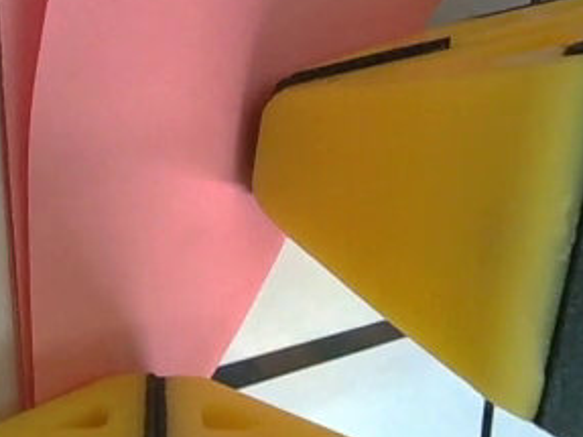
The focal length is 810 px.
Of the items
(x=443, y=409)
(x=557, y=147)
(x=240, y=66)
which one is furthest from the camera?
(x=443, y=409)

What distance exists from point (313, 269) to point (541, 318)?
0.043 m

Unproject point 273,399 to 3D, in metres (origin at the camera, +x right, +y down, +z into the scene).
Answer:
(-0.003, 0.025, 0.117)

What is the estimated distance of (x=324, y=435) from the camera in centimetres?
7.9

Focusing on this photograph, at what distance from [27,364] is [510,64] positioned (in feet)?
0.188

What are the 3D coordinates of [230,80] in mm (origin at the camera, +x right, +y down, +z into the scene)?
(-7, -17, 98)

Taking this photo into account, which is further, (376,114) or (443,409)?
(443,409)

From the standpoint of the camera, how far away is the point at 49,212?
0.082 m

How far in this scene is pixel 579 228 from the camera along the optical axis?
0.254ft

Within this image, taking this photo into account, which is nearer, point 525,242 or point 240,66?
point 525,242

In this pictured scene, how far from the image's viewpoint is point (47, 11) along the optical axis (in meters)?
0.077

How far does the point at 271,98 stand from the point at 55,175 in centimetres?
3.0

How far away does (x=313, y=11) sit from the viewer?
0.349 ft

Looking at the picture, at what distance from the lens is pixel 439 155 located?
82 millimetres

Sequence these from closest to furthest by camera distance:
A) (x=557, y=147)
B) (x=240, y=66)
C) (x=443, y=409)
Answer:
(x=557, y=147) → (x=240, y=66) → (x=443, y=409)

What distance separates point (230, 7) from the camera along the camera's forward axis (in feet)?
0.312

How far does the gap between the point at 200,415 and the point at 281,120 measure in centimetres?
3.5

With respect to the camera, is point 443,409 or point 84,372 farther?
point 443,409

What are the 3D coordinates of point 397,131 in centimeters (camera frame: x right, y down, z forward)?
(1.1, -0.9, 8.5)

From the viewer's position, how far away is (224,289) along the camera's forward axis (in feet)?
0.342

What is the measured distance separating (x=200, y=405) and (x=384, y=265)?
0.94 inches

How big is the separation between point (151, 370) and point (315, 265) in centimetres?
3.1

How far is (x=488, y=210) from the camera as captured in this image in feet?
0.261
